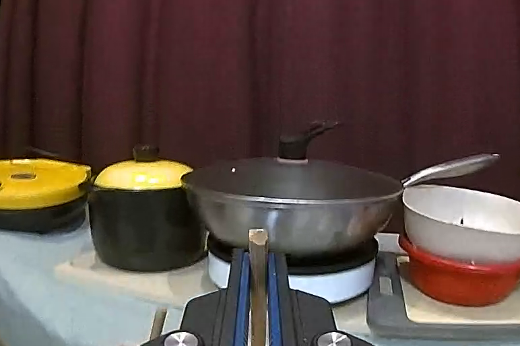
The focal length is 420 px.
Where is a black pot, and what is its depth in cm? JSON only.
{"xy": [144, 222], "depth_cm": 64.8}
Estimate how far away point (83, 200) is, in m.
0.829
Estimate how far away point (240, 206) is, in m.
0.506
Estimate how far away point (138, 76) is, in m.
1.093
